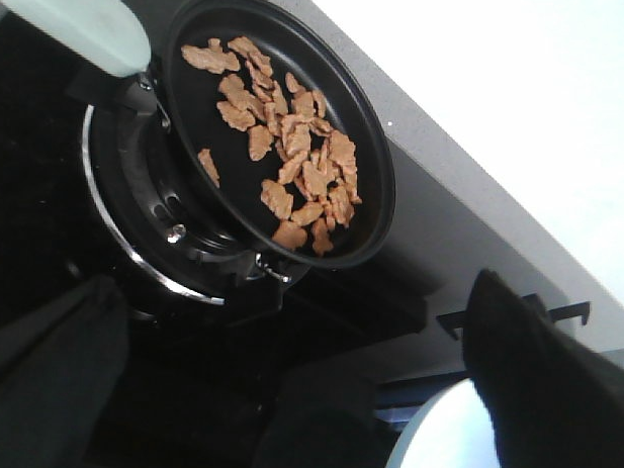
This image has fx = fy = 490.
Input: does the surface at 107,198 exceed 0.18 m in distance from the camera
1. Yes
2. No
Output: 1. Yes
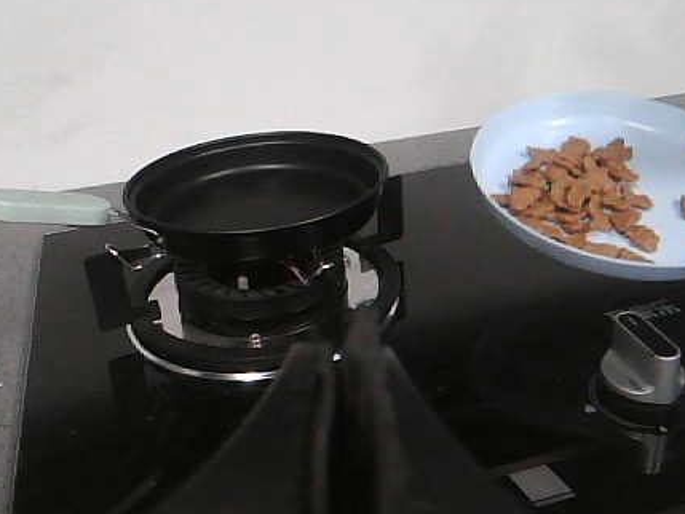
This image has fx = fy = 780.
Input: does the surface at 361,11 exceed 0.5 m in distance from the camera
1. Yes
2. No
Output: 1. Yes
